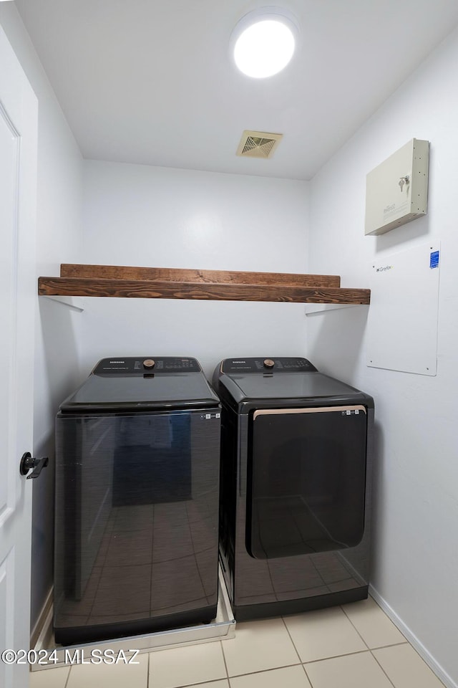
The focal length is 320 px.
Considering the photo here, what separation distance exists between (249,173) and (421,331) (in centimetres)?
177

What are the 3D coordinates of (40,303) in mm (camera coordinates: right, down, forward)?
(-876, -188, 1502)

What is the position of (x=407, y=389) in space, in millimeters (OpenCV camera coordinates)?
(850, 216, 1540)

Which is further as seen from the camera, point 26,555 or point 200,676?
point 200,676

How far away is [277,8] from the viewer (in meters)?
1.21

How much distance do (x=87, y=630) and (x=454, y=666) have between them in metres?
1.50

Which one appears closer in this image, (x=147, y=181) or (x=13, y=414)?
(x=13, y=414)

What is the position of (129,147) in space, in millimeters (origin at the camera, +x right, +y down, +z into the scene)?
(-664, -1306, 2150)

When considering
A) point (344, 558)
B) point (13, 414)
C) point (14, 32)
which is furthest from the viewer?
point (344, 558)

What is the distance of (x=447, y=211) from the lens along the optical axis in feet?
4.38

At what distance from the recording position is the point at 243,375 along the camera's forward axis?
207cm

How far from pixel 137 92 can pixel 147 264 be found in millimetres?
1032

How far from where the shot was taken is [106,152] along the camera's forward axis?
2217 millimetres

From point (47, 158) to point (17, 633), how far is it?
6.30 ft

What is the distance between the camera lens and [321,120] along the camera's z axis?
185 cm

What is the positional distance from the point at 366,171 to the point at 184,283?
1253 mm

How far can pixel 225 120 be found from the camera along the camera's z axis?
6.08 ft

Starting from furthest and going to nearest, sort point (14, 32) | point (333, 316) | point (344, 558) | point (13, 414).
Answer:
point (333, 316), point (344, 558), point (14, 32), point (13, 414)

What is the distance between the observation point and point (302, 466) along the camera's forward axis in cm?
157

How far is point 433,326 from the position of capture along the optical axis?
1.39 m

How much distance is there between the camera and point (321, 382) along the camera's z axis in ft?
6.39

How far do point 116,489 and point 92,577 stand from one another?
39 centimetres
